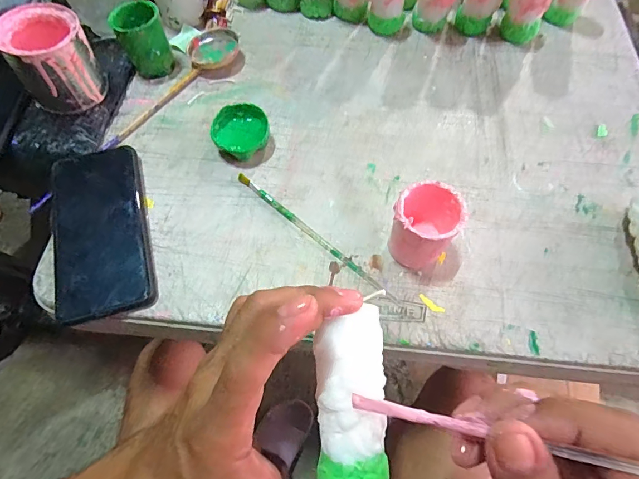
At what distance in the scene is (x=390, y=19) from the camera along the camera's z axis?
1.541 ft

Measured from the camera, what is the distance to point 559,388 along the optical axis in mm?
805

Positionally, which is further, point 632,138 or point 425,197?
point 632,138

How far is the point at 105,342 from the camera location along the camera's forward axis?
3.380 feet

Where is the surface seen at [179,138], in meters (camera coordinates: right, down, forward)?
(-0.143, -0.103, 0.409)

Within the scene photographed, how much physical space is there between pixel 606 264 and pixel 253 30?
1.489ft

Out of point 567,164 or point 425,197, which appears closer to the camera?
point 425,197

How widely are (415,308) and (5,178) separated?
413 mm

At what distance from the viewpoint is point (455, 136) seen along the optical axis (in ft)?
1.36

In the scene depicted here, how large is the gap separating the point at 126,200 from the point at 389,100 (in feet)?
0.94

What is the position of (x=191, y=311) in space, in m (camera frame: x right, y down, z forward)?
(-0.104, 0.059, 0.329)

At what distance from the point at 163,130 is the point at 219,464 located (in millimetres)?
334

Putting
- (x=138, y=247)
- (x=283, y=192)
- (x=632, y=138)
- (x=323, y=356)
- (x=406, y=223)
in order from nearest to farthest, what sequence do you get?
(x=323, y=356), (x=406, y=223), (x=138, y=247), (x=283, y=192), (x=632, y=138)

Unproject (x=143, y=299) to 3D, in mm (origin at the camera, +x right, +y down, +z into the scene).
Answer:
(-142, 49, 323)

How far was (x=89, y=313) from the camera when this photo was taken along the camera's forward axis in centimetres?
31.5

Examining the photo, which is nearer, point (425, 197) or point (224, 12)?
point (425, 197)

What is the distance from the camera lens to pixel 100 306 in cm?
31.9

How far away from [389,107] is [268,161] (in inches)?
5.78

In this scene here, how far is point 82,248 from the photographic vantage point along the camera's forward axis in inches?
13.39

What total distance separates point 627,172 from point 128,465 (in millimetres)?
488

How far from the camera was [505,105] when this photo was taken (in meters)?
0.44

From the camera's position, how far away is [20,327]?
104.7 centimetres

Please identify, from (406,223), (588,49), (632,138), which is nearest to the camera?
(406,223)
